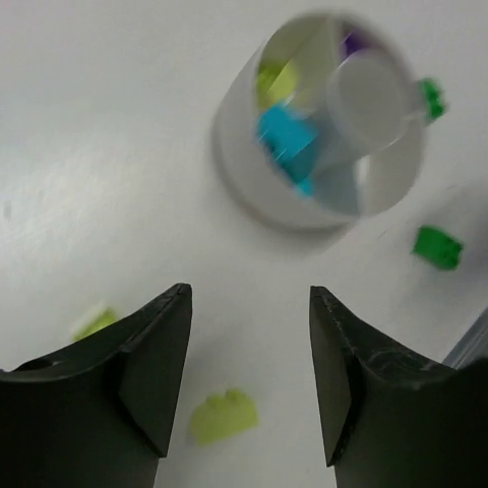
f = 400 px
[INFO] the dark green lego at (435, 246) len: 2.0 in
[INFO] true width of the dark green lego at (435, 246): 1.3 in
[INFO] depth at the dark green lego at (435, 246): 16.2 in
